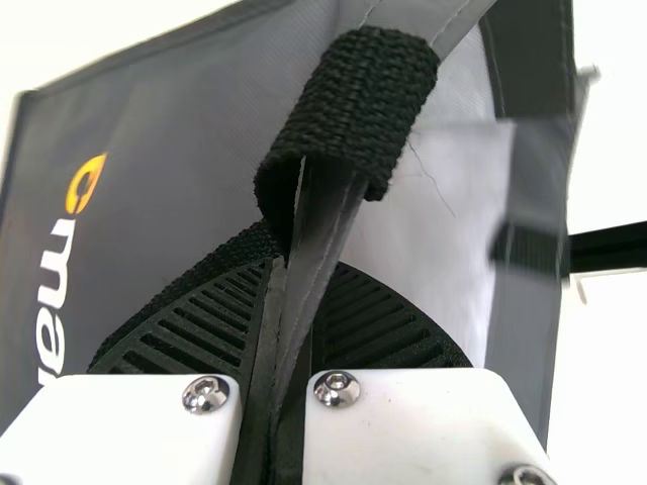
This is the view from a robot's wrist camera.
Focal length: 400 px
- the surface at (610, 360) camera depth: 0.35 m
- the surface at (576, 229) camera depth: 0.34 m
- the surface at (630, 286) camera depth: 0.32 m
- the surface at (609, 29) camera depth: 0.34 m
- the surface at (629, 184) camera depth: 0.31 m
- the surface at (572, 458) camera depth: 0.40 m
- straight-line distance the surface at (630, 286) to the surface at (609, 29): 0.22 m
